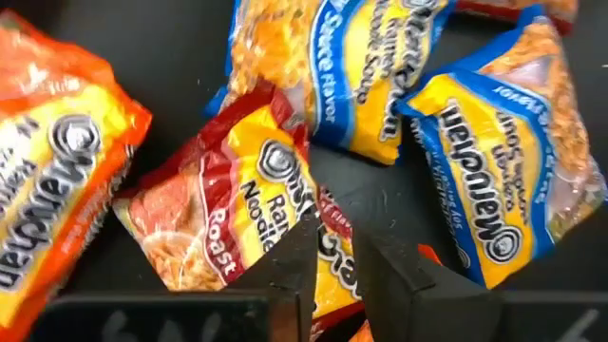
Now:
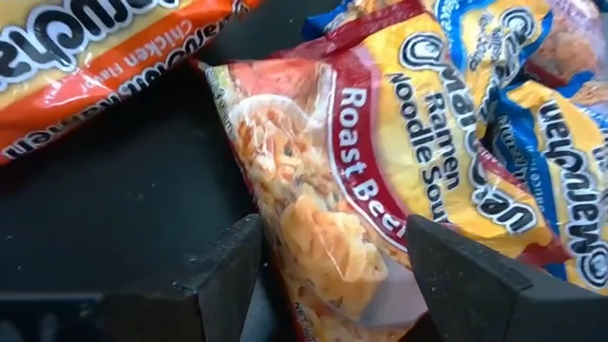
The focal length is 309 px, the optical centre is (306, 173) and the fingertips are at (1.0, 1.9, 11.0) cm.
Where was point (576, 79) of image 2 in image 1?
[524, 16]
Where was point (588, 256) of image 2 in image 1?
[492, 241]
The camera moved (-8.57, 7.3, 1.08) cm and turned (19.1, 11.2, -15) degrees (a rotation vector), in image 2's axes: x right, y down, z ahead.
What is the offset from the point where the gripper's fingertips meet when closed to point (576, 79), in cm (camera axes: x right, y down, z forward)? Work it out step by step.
Match in image 1: (524, 16)
Lens distortion: small
With the camera's turn undone = (524, 16) rotated by (-19.1, -11.2, 15) degrees = (447, 182)
Disparity in x = 447 - 576 = -129 px
Pixels from centre = 447 - 306 = 141 px
Depth = (focal length × move right - pixels from centre × move ahead) / disparity = (309 × (-8.57) - 141 × 1.08) / (-129) = (-2648.13 - 152.28) / (-129) = -2800.41 / (-129) = 21.7 cm
Right of the camera ≈ 19.2 cm
Down from the camera ≈ -6.7 cm
Offset = (right, down, depth) - fingertips = (19.2, -6.7, 21.7) - (1.0, 1.9, 11.0) = (18.2, -8.6, 10.7) cm
Would closing now pinch that exact spot? no
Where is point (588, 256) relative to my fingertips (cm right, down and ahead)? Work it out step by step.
Match in image 1: (492, 241)
Lens distortion: small
With the camera's turn undone = (492, 241) rotated by (-19.1, -11.2, 15) degrees = (402, 393)
Disparity in x = 402 - 588 = -186 px
Pixels from centre = 402 - 306 = 96 px
Depth = (focal length × move right - pixels from centre × move ahead) / disparity = (309 × (-8.57) - 96 × 1.08) / (-186) = (-2648.13 - 103.68) / (-186) = -2751.81 / (-186) = 14.8 cm
Right of the camera ≈ 13.7 cm
Down from the camera ≈ 4.0 cm
Offset = (right, down, depth) - fingertips = (13.7, 4.0, 14.8) - (1.0, 1.9, 11.0) = (12.7, 2.1, 3.8) cm
Would closing now pinch that exact spot? no
